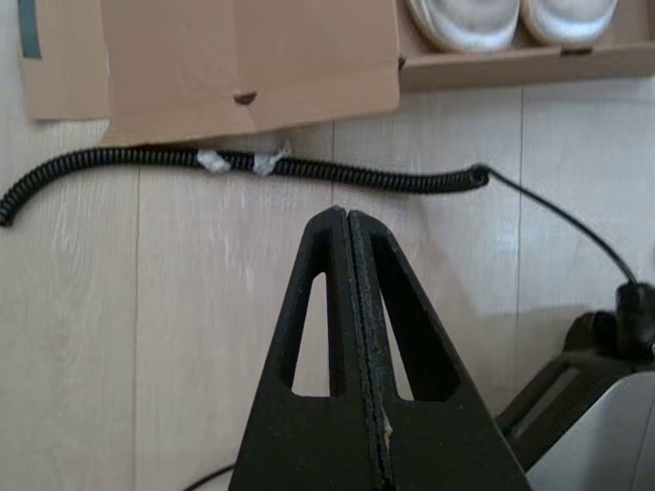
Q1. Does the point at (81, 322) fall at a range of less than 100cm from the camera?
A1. yes

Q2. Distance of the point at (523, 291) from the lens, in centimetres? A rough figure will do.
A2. approx. 65cm

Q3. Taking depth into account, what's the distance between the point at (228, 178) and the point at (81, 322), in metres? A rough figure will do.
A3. approx. 0.23m

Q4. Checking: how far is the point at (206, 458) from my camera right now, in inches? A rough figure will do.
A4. approx. 25in

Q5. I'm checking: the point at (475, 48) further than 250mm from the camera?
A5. yes

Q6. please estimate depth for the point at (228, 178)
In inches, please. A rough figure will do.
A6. approx. 25in

